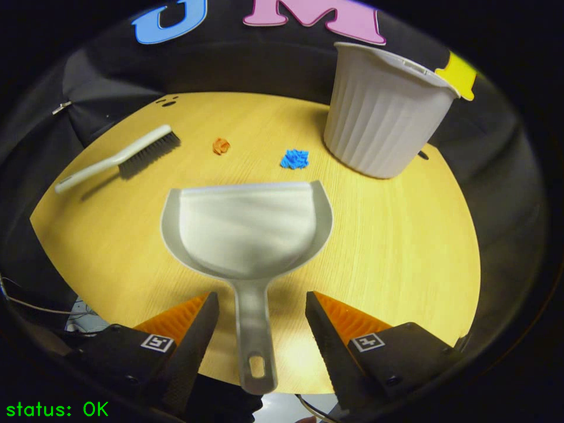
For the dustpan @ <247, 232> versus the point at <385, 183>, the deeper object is the point at <385, 183>.
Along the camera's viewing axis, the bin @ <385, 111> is 199 millimetres out.
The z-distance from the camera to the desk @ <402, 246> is 246 millimetres.
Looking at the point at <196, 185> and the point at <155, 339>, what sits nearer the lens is the point at <155, 339>.
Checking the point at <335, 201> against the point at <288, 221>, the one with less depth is the point at <288, 221>.
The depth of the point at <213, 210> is 239 millimetres.
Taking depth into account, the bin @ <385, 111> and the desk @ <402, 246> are 227 millimetres apart.
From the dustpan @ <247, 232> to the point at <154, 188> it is 183 millimetres.
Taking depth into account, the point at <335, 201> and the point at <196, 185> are 216 millimetres apart.
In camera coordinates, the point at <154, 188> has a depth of 256 millimetres.
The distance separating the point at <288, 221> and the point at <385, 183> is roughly 225 millimetres.
